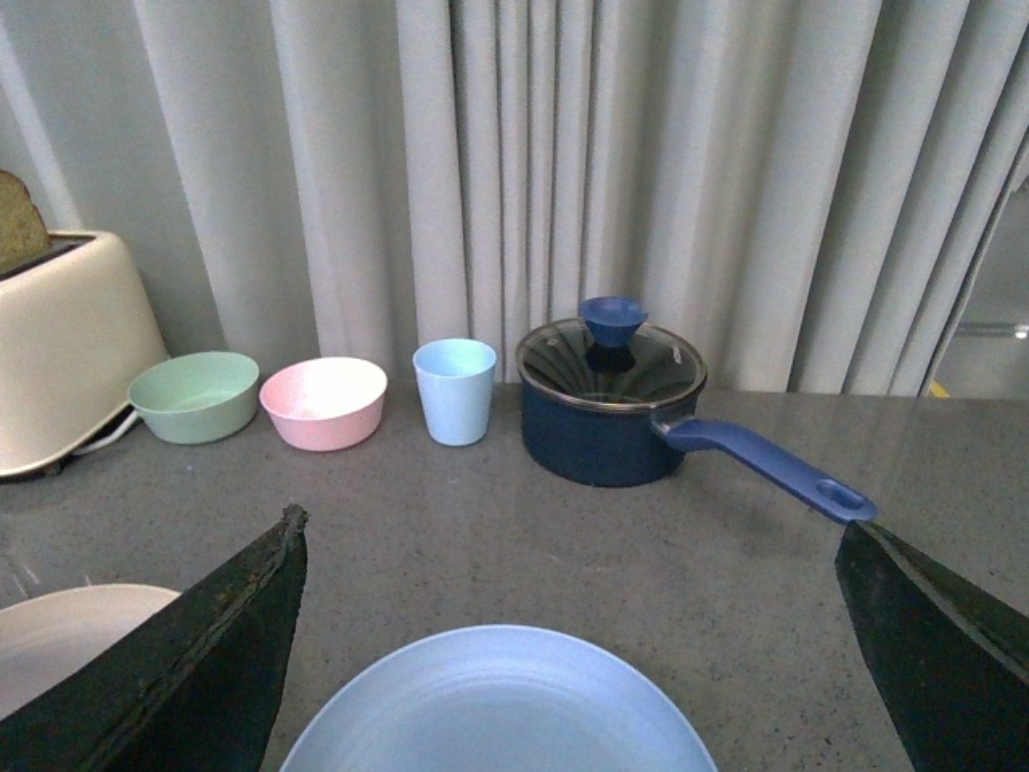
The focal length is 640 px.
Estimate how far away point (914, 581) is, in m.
0.082
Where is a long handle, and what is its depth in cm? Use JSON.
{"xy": [795, 475], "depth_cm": 40.5}
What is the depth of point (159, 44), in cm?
52.9
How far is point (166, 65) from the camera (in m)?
0.538
